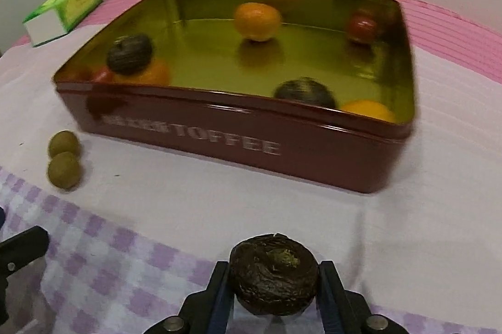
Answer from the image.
<question>If the green tissue box at pixel (67, 15) were pushed sideways toward the image's middle, would it go left or right?</question>
<answer>right</answer>
<question>Reading the image from its top edge downward, does the dark fruit at pixel (274, 272) come after the orange at pixel (258, 21)?</question>
<answer>yes</answer>
<question>At a constant speed, which of the orange at pixel (258, 21) or the dark fruit at pixel (274, 272) would the camera reach later if heading straight for it?</question>
<answer>the orange</answer>
